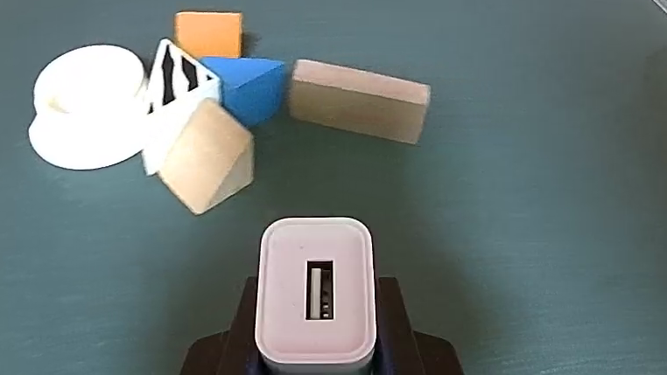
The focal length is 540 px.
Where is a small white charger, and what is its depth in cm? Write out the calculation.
Position in the image: (315, 288)
Edges: (256, 315), (375, 315)
Size in the image = 375 − 256 = 119 px
True size ≈ 2.1 cm
Depth = focal length × true size / size in the image = 540 × 2.1 / 119 = 9.5 cm
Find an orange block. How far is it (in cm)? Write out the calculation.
Position in the image: (207, 33)
Edges: (173, 35), (243, 35)
Size in the image = 243 − 173 = 70 px
True size ≈ 3.2 cm
Depth = focal length × true size / size in the image = 540 × 3.2 / 70 = 24.7 cm
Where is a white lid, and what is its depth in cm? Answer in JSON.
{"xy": [83, 107], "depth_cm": 20.7}
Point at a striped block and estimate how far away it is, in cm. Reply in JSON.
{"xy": [178, 80], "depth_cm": 21.4}
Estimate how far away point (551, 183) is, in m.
0.238
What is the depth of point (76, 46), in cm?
27.2
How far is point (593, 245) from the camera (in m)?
0.215
